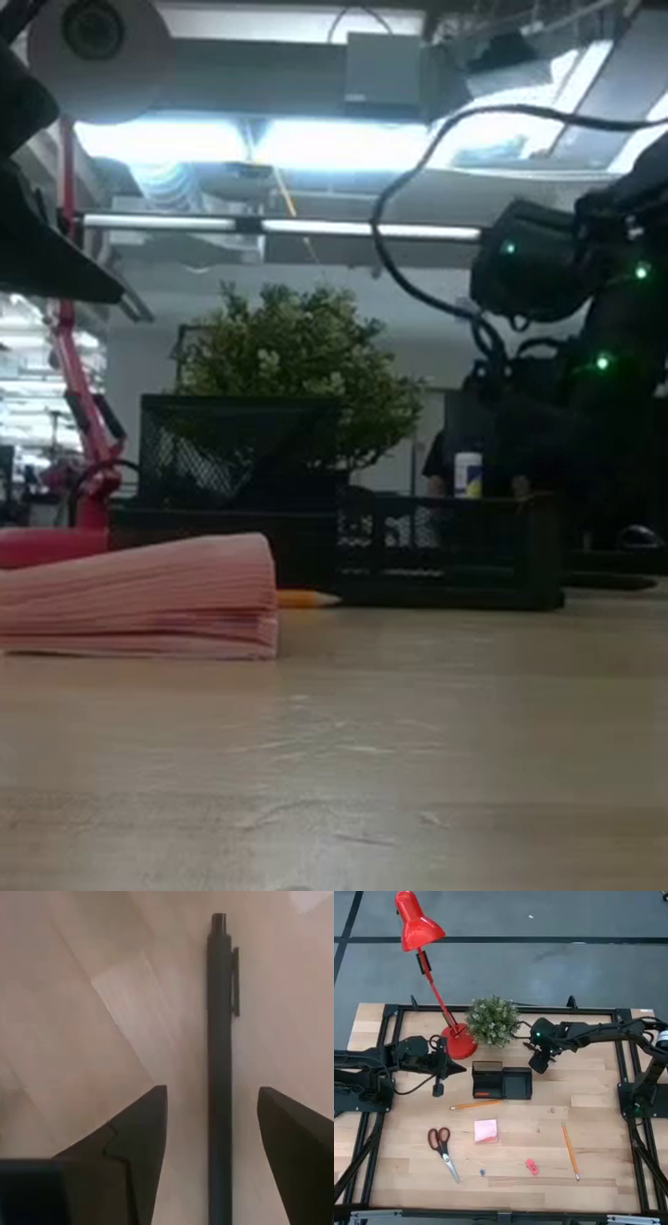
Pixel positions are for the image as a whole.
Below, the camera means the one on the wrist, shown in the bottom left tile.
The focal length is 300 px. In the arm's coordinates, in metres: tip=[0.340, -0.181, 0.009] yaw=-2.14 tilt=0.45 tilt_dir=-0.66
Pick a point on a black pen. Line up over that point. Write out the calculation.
Black pen: pixel (219, 1030)
Spot straight below the gripper: (208, 1105)
Error right in the image: about 0.004 m
Error up in the image: about 0.030 m
Image right, in the arm's axes = (cos(yaw), sin(yaw)) = (cos(-2.14), sin(-2.14)) = (-0.539, -0.842)
Image up, in the arm's axes = (-sin(yaw), cos(yaw)) = (0.842, -0.539)
Move = error right * image right + error up * image up = 0.004 * (-0.539, -0.842) + 0.030 * (0.842, -0.539) = (0.023, -0.020) m
Goal = tip + move = (0.340, -0.181) + (0.023, -0.020) = (0.363, -0.201) m
Length of the move = sqrt(0.023^2 + (-0.020)^2) = 0.030 m
Already lined up (within 0.02 m)? 0.030 >= 0.02, so no
